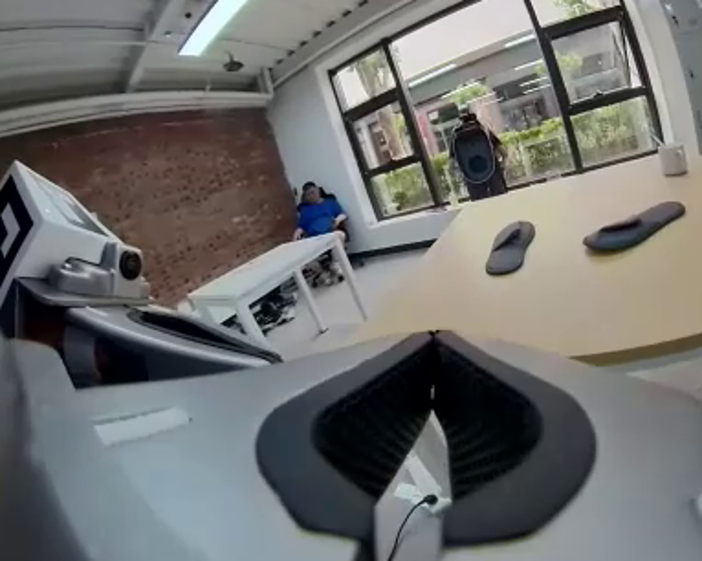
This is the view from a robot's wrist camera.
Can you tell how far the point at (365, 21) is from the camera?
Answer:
202.5 cm
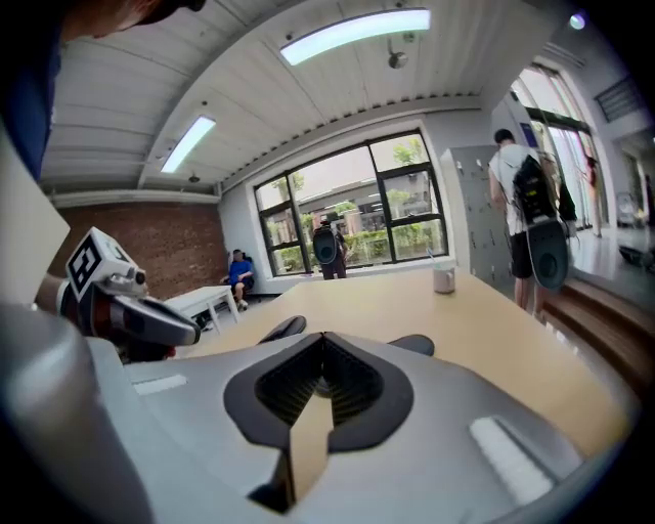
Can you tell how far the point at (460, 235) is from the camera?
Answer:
162.8 cm
